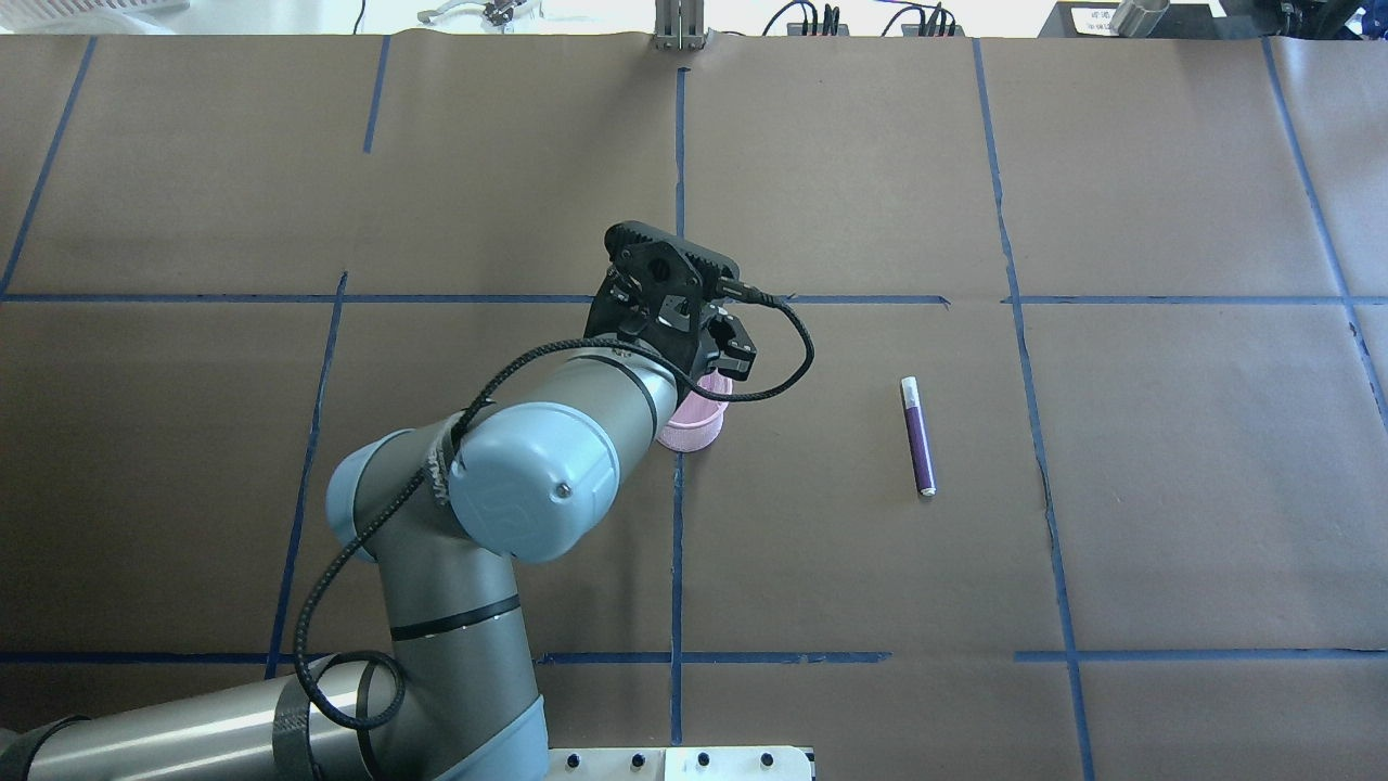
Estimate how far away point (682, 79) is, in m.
1.02
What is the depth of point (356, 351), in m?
0.87
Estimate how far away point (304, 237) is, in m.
0.93
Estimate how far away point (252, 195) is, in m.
0.94
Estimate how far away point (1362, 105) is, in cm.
101.0
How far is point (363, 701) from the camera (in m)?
0.42
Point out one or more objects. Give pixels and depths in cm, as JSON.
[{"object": "aluminium frame post", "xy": [679, 24], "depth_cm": 99.3}, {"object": "black power strip", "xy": [809, 25], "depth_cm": 113.3}, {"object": "small metal cup", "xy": [1136, 18], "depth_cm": 107.7}]
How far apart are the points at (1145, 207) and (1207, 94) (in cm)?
22.1
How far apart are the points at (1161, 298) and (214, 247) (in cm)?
113.9
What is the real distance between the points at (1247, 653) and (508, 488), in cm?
78.7
